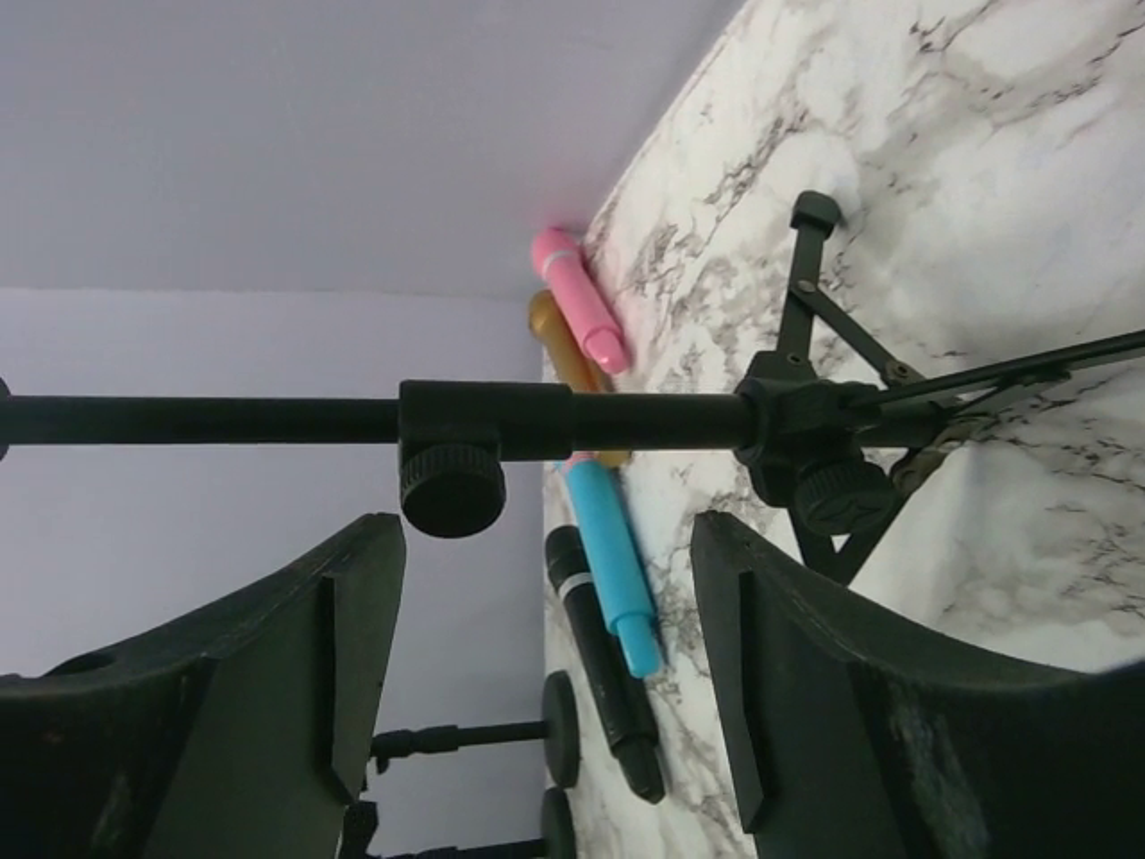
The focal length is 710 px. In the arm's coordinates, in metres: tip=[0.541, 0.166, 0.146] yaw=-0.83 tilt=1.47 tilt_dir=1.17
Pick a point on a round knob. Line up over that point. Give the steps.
Round knob: at (451, 482)
Going straight down, the gripper lands at: (548, 526)
Offset right in the image ≈ 0.007 m (as if seen from straight overhead; perspective puts the point's pixel left of the landing spot)
Offset up in the image ≈ 0.007 m
Image right, in the arm's axes = (cos(yaw), sin(yaw)) = (cos(-0.83), sin(-0.83)) = (0.675, -0.738)
Image up, in the arm's axes = (-sin(yaw), cos(yaw)) = (0.738, 0.675)
Move = offset right × image right + offset up × image up = 0.007 × (0.675, -0.738) + 0.007 × (0.738, 0.675) = (0.010, 0.000) m
Goal = tip + move = (0.541, 0.166) + (0.010, 0.000) = (0.551, 0.166) m
Distance to move = √(0.010² + 0.000²) = 0.010 m
Lined up to begin with (within 0.02 m)? 0.010 < 0.02, so yes
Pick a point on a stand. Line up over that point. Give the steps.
Stand: at (797, 428)
Going straight down, the gripper lands at: (548, 526)
Offset right in the image ≈ 0.002 m
Offset up in the image ≈ 0.023 m
Image right, in the arm's axes = (cos(yaw), sin(yaw)) = (cos(-0.83), sin(-0.83)) = (0.675, -0.738)
Image up, in the arm's axes = (-sin(yaw), cos(yaw)) = (0.738, 0.675)
Move = offset right × image right + offset up × image up = 0.002 × (0.675, -0.738) + 0.023 × (0.738, 0.675) = (0.018, 0.014) m
Goal = tip + move = (0.541, 0.166) + (0.018, 0.014) = (0.559, 0.180) m
Distance to move = √(0.018² + 0.014²) = 0.023 m
Lined up to begin with (within 0.02 m)? 0.023 ≥ 0.02, so no
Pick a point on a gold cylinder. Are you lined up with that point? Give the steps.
Gold cylinder: at (575, 367)
Going straight down, the gripper lands at: (548, 526)
Offset right in the image ≈ -0.374 m (as if seen from straight overhead; perspective puts the point's pixel right of the landing spot)
Offset up in the image ≈ 0.175 m
Image right, in the arm's axes = (cos(yaw), sin(yaw)) = (cos(-0.83), sin(-0.83)) = (0.675, -0.738)
Image up, in the arm's axes = (-sin(yaw), cos(yaw)) = (0.738, 0.675)
Move = offset right × image right + offset up × image up = -0.374 × (0.675, -0.738) + 0.175 × (0.738, 0.675) = (-0.123, 0.394) m
Goal = tip + move = (0.541, 0.166) + (-0.123, 0.394) = (0.418, 0.560) m
Distance to move = √((-0.123)² + 0.394²) = 0.413 m
Lined up (within 0.02 m)? 0.413 ≥ 0.02, so no
